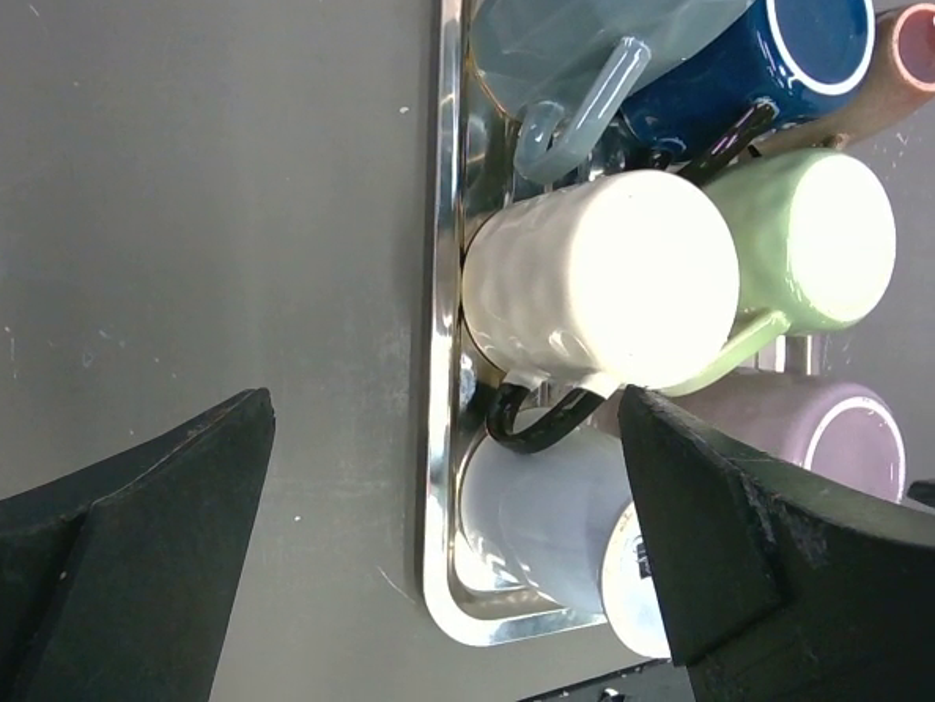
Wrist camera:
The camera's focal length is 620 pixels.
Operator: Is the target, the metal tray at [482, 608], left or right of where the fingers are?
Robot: right
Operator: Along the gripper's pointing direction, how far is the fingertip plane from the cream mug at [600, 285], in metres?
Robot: 0.068
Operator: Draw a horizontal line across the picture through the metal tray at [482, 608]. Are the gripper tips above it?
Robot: yes
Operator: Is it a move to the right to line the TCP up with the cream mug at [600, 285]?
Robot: yes
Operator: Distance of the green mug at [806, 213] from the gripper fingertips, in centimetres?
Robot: 19.5
